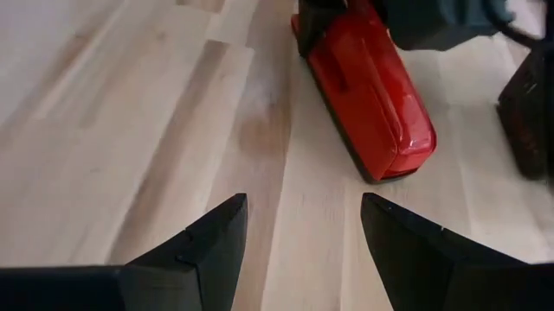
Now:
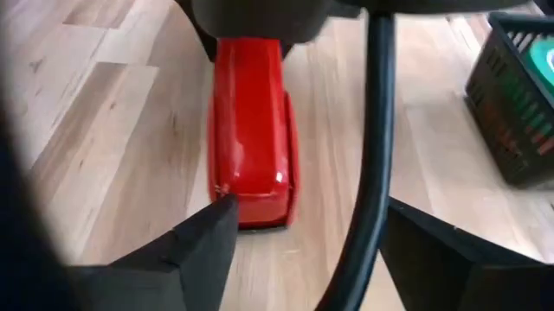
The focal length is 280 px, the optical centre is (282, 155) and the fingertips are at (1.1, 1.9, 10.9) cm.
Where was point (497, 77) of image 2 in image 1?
[526, 92]
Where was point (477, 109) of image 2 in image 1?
[504, 115]
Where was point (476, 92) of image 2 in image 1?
[506, 102]
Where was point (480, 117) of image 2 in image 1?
[506, 122]
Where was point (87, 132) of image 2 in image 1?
[206, 95]
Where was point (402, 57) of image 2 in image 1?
[444, 63]
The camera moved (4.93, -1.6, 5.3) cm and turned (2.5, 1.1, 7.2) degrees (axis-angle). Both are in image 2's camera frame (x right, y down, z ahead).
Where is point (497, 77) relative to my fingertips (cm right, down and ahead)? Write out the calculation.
Match in image 1: (526, 92)
Lens distortion: small, but the shift is too small to rely on once the turn is undone
Estimated depth ≈ 17.4 cm
Right of the camera = (x - centre x) × depth / focal length = (497 - 282) × 17.4 / 280 = 13.4 cm
Down from the camera = (y - centre y) × depth / focal length = (77 - 155) × 17.4 / 280 = -4.8 cm
From the fingertips = (right, down, depth) - fingertips = (13.4, -4.8, 17.4) - (1.1, 1.9, 10.9) = (12.3, -6.7, 6.5) cm
Would closing now pinch that exact spot? no
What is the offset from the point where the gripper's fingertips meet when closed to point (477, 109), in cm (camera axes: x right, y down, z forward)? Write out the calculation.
Match in image 1: (504, 115)
Lens distortion: small, but the shift is too small to rely on once the turn is undone
Estimated depth ≈ 19.5 cm
Right of the camera ≈ 13.7 cm
Down from the camera ≈ -3.3 cm
From the fingertips = (right, down, depth) - fingertips = (13.7, -3.3, 19.5) - (1.1, 1.9, 10.9) = (12.6, -5.2, 8.6) cm
Would closing now pinch that exact spot? no
